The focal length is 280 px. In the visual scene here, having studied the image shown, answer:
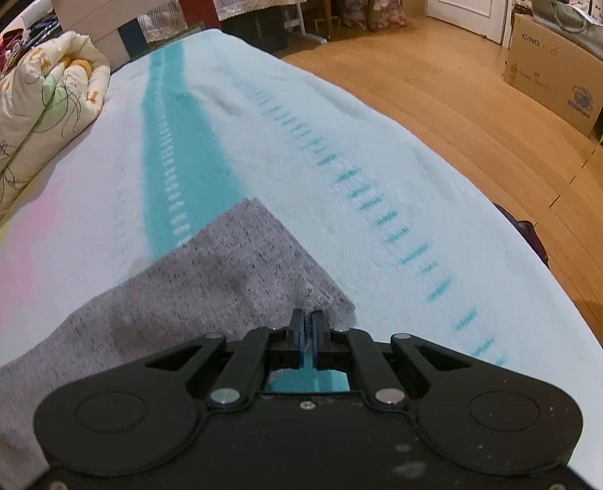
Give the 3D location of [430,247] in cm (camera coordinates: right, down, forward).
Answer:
(9.2, -0.3, 19.9)

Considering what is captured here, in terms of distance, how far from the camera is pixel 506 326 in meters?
0.159

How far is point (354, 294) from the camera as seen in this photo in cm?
19.0

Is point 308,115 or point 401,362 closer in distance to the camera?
point 401,362

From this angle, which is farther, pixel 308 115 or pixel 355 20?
pixel 355 20

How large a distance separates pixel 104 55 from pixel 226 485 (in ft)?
3.578

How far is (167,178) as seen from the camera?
287mm

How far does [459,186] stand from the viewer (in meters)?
0.224

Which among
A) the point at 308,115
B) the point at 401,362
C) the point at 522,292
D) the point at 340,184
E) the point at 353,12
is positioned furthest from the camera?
the point at 353,12

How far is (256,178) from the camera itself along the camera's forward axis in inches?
10.27

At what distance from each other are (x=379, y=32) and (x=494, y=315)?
173.7 centimetres

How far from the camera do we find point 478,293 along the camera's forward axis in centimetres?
17.5

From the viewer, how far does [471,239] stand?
0.647 feet

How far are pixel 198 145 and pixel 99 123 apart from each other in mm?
378

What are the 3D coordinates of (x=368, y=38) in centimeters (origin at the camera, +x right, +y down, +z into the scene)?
(33.9, -119.0, 120.9)

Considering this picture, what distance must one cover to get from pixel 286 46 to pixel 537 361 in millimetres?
1572

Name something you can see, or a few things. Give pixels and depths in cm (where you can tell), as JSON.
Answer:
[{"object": "bed cover", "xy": [339, 158], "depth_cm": 25.9}, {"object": "folded quilt", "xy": [49, 98]}, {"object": "cardboard box", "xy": [557, 71]}, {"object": "wooden floor", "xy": [470, 94]}]

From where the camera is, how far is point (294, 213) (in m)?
0.232
